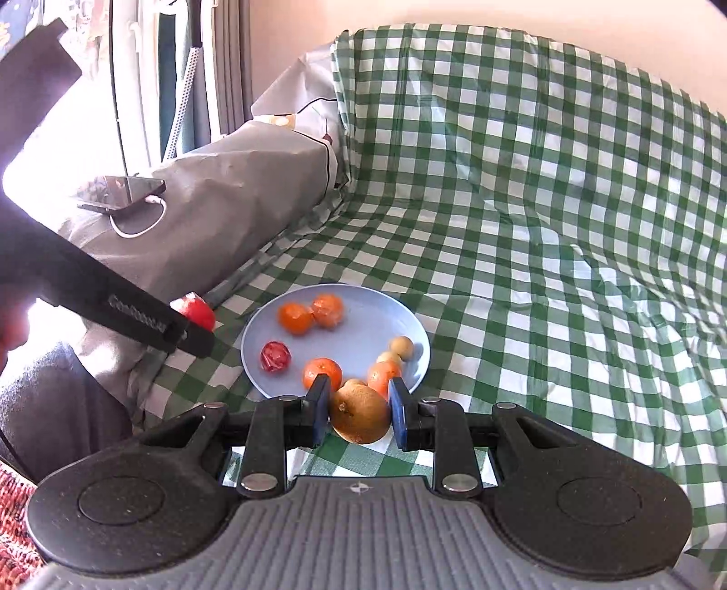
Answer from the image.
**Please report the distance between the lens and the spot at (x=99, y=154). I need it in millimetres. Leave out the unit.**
804

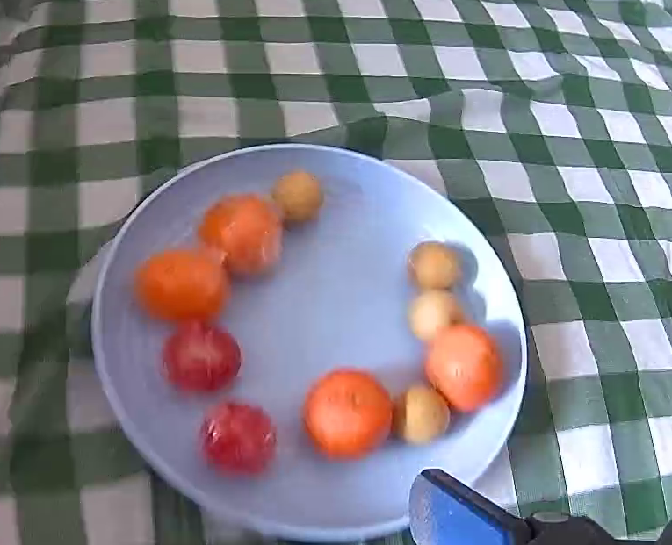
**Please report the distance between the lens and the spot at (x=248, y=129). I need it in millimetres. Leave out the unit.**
374

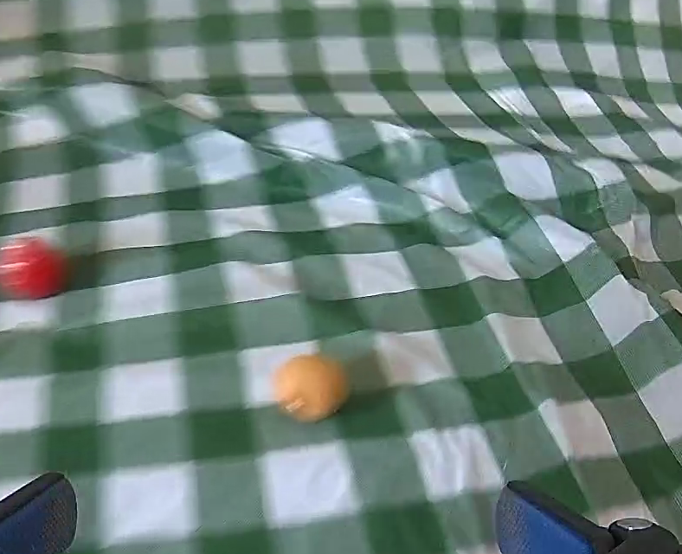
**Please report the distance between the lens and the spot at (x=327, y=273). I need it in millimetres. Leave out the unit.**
333

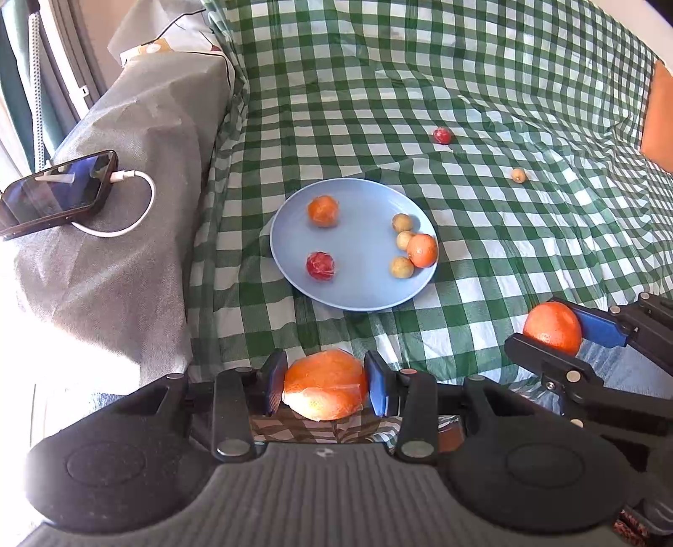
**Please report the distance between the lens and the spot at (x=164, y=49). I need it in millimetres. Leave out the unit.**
421

